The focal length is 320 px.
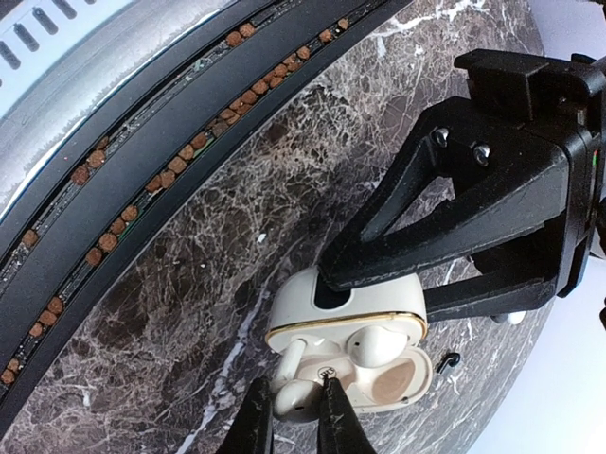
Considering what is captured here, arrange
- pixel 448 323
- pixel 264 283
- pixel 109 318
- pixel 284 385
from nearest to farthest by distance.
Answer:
pixel 284 385 < pixel 109 318 < pixel 264 283 < pixel 448 323

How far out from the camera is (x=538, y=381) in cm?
50.4

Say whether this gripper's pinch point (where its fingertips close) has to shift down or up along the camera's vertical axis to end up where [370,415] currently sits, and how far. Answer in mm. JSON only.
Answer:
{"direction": "down", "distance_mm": 119}

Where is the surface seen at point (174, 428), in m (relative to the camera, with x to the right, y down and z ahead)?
(-0.072, 0.122, 0.162)

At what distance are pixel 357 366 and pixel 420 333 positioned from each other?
2.3cm

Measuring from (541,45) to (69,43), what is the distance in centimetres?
56.8

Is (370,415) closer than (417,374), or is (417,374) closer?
(417,374)

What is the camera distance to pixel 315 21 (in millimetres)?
159

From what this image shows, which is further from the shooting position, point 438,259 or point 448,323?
point 448,323

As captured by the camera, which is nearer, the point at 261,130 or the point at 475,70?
the point at 475,70

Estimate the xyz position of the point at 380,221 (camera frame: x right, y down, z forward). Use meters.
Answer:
(0.029, -0.002, 0.107)

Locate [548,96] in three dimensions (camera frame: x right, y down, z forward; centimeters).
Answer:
(8.2, -4.2, 7.6)

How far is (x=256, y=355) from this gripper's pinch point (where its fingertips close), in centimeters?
9.3

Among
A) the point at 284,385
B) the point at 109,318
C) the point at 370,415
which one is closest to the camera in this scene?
the point at 284,385

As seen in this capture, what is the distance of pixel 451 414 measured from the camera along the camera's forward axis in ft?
1.189

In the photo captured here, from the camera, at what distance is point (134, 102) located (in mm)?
124

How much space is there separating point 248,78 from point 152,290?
4.49 inches

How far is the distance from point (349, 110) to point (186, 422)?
0.212m

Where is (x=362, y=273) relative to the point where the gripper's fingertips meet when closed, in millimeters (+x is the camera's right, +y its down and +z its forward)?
(20, -38, 1)

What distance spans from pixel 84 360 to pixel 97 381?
0.014 metres

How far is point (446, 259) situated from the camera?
0.087 meters

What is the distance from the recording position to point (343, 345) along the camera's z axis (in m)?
0.098

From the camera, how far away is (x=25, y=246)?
110mm

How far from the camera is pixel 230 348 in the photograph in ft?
0.563

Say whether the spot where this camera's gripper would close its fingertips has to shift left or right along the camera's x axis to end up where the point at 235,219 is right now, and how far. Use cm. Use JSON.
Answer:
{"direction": "left", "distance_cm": 3.0}

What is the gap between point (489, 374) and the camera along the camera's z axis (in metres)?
0.405

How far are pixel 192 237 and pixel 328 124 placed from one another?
0.316 ft
